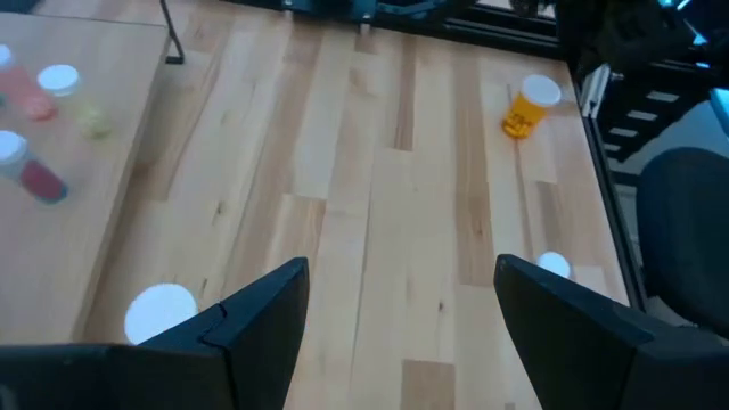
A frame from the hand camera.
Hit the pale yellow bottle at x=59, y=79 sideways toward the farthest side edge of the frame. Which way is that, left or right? right
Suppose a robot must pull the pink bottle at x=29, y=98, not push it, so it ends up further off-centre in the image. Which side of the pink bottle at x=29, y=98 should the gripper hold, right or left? left
